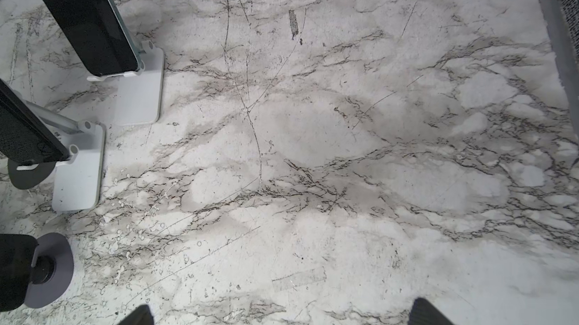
After a vertical cut through the gripper's center, which piece, right or left, should I keep to get rid of the dark phone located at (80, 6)?
[a] right [b] left
-> a
If the image were rotated by four quarter turns, would the white stand located at (141, 86) sit on the right or left?
[a] left [b] right
-> a
Of the gripper's right or left sides in the wrist camera view, which one lacks the dark phone?
[a] left [b] right
-> b
